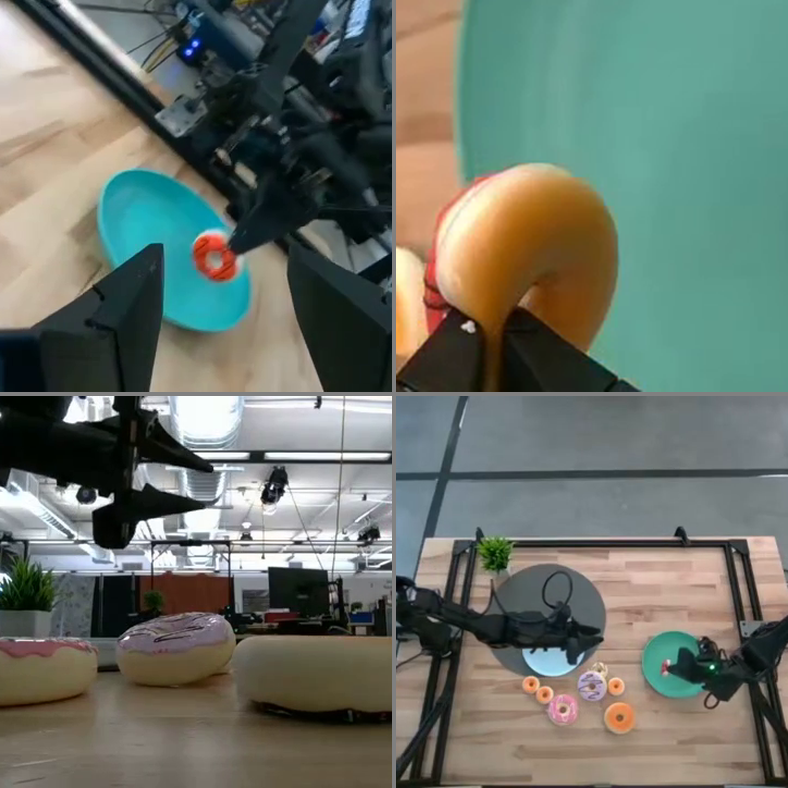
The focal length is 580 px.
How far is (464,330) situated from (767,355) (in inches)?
3.78

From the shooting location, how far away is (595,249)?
107 mm

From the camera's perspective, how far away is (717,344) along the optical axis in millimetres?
166

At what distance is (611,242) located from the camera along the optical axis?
110 millimetres

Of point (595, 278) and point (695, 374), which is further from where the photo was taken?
point (695, 374)

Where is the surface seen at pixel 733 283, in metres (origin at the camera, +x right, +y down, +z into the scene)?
(0.035, 0.023, 0.161)

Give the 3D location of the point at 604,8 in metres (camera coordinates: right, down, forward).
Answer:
(0.002, -0.052, 0.170)

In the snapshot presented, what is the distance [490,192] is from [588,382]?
3.7 centimetres

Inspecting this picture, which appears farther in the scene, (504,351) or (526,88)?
(526,88)

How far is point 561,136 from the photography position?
0.18m

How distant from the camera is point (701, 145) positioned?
0.16m

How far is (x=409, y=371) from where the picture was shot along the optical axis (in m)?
0.07

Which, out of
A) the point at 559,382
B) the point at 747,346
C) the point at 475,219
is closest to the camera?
the point at 559,382

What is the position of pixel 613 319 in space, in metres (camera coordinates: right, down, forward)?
(0.006, 0.038, 0.185)

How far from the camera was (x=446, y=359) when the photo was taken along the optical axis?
0.255 feet

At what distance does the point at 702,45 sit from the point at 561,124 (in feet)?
0.14

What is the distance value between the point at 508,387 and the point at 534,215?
2.8cm

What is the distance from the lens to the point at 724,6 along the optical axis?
0.503ft

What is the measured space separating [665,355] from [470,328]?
9.8cm

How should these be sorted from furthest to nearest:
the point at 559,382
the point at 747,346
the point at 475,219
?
the point at 747,346 > the point at 475,219 > the point at 559,382

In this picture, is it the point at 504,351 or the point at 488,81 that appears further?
the point at 488,81

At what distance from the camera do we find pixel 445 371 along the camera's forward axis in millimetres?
73

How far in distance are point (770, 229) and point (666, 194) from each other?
28mm
